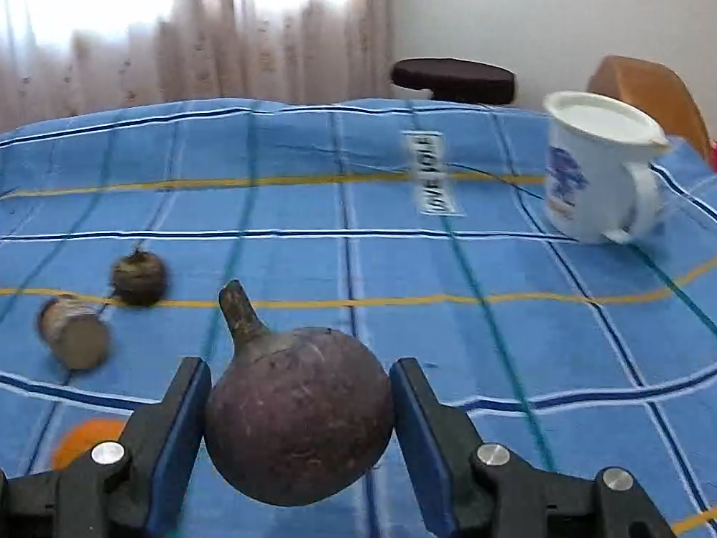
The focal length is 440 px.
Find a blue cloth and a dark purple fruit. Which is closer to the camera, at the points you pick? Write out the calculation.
Blue cloth: pixel (580, 334), depth ≈ 20.8 cm
Dark purple fruit: pixel (301, 417), depth ≈ 9.3 cm
Compare the depths: 9.3 < 20.8
Answer: dark purple fruit
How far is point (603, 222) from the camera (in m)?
0.27
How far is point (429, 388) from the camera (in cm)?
9.8
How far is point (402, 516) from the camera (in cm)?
14.0
